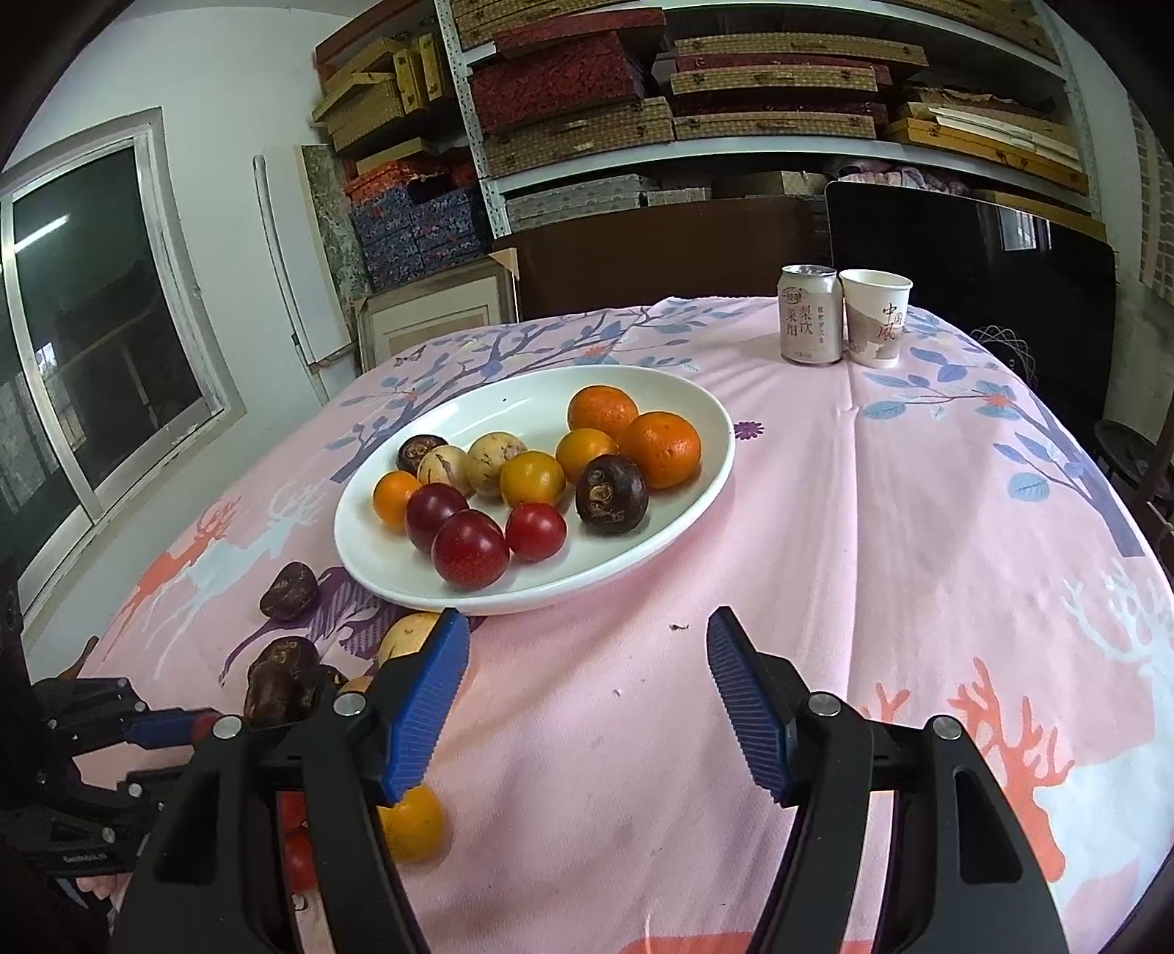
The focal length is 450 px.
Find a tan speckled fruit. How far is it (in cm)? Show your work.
Location: (495, 448)
Endpoints: (474, 489), (507, 433)
Apparent size = √((507 - 474)² + (489 - 433)²) = 65 px
Physical size ≈ 4.0 cm
Distance from the camera = focal length × physical size / apparent size = 450 × 4.0 / 65 = 27.7 cm
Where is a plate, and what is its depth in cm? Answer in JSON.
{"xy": [527, 405], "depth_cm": 37.4}
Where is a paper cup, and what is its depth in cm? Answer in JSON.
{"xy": [874, 296], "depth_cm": 30.8}
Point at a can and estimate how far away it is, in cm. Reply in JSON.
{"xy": [808, 289], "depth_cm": 33.8}
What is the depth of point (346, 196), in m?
1.229
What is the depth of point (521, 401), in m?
0.376
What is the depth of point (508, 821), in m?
0.132
